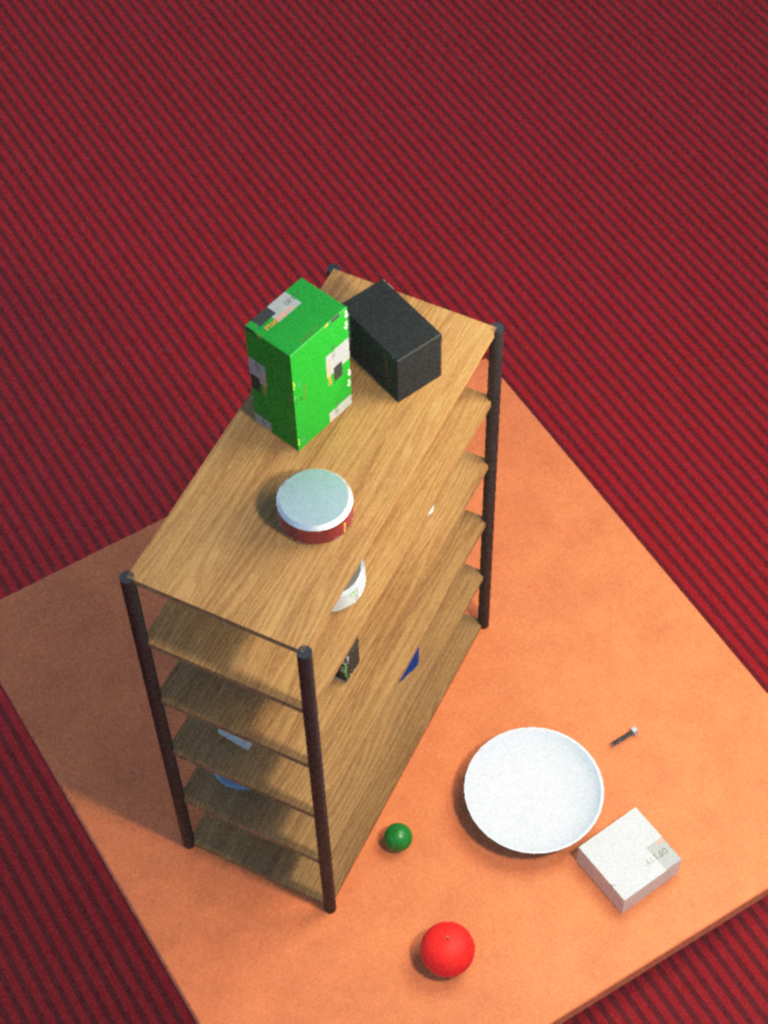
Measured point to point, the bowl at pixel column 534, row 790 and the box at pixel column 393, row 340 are 0.80 m apart.
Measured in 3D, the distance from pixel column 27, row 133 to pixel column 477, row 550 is 1.96 m.
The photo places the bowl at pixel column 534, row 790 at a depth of 2.71 m.
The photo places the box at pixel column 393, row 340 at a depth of 2.21 m.
